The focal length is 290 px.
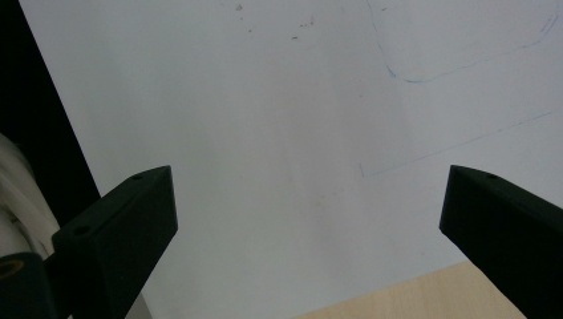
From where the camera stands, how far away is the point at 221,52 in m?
0.29

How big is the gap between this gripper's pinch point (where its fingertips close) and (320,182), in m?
0.20

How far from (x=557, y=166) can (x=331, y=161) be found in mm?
260

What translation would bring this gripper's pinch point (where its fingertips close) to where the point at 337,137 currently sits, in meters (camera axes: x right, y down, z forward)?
(0.052, -0.030, 0.195)

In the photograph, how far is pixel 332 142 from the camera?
0.31m

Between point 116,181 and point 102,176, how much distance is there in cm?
1.4

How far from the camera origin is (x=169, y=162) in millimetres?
301

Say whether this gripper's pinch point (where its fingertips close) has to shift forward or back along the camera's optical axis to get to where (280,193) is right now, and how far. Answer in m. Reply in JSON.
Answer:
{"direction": "forward", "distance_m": 0.199}

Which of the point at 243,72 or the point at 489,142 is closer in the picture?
the point at 243,72

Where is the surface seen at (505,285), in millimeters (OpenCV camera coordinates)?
(57, 32, 73)

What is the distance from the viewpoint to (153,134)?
0.30 meters

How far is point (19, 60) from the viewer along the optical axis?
0.29m

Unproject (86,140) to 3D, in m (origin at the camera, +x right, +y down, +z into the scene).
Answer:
(-0.199, -0.019, 0.294)

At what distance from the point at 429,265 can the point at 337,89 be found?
0.23 metres

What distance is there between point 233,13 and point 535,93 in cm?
33.6

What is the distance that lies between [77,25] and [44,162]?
14.7 cm

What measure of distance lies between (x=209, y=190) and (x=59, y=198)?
16.5 centimetres

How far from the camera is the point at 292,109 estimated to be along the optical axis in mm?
301

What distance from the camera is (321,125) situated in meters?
0.30

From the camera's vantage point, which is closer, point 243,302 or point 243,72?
point 243,72

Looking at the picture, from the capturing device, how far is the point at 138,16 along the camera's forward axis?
0.28 metres

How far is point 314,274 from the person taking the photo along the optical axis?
0.32 meters

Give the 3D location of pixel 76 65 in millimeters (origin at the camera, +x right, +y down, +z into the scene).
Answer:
(-204, -93, 285)

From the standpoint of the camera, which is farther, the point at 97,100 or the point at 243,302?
the point at 243,302

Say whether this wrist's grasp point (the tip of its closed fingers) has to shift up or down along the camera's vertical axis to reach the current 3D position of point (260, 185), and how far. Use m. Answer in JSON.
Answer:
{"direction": "down", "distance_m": 0.021}
